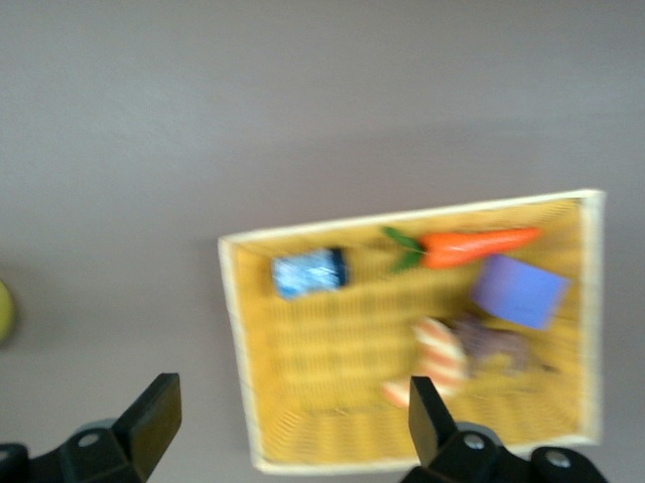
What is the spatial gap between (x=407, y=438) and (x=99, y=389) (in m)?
0.39

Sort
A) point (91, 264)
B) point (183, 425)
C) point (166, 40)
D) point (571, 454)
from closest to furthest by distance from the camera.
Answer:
point (571, 454) < point (166, 40) < point (91, 264) < point (183, 425)

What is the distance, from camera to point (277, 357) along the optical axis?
1.584ft

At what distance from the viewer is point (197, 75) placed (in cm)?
43.3

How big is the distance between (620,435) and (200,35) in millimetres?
717

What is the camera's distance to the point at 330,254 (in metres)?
0.42

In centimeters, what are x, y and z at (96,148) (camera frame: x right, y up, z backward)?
(-26.3, 10.9, -44.4)

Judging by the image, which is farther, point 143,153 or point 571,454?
point 143,153

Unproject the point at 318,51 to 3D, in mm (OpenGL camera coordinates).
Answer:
(-7, 213, -431)

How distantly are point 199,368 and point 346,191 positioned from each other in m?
0.29

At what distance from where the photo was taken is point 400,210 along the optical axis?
460 mm

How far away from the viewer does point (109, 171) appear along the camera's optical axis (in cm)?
44.8

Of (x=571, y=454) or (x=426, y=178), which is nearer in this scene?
(x=571, y=454)

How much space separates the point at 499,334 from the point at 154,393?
42.5cm

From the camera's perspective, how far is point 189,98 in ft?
1.43

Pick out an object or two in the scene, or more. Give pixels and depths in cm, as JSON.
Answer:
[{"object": "croissant", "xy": [438, 352], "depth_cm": 45.4}]

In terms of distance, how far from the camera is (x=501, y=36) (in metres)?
0.43

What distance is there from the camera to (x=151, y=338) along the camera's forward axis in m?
0.48
